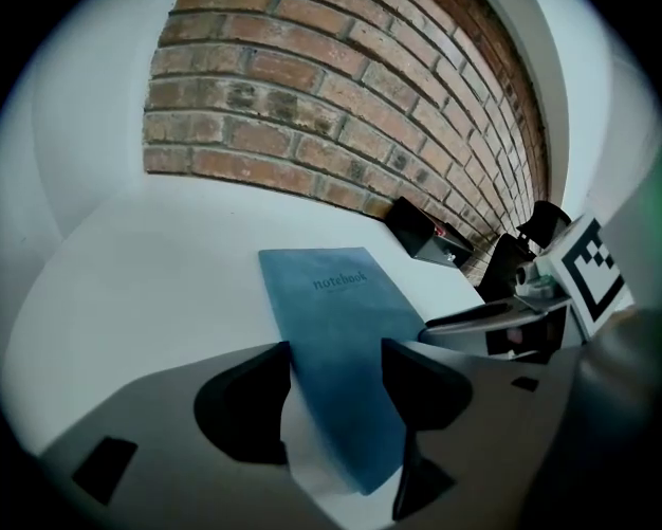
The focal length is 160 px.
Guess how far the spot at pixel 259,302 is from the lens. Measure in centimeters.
12.5 cm

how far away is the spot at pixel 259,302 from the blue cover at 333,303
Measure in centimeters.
6.2 cm

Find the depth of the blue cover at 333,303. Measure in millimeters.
122 mm

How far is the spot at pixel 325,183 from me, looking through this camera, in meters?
0.302 m

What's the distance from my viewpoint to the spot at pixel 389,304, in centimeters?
13.7 cm

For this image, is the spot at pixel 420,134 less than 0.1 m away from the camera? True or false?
false

